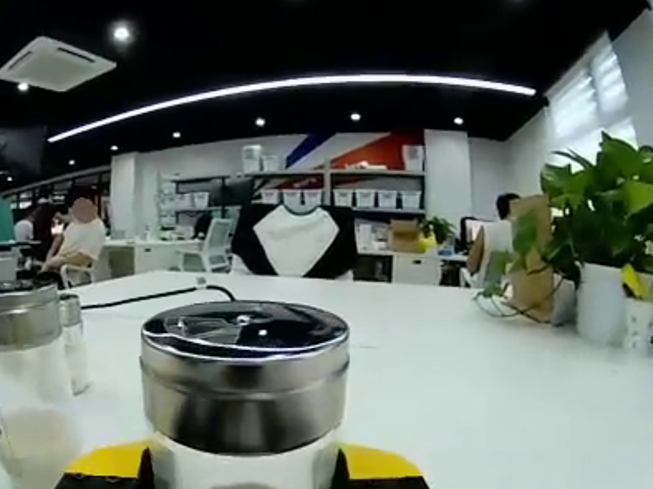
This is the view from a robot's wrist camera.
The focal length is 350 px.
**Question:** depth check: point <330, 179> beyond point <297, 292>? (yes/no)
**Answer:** Yes

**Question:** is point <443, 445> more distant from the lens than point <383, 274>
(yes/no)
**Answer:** No

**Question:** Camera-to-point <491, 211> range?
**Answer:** Roughly 15.9ft

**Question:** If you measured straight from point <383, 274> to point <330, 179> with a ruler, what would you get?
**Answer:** Roughly 7.5ft

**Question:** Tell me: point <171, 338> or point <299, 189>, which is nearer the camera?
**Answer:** Point <171, 338>

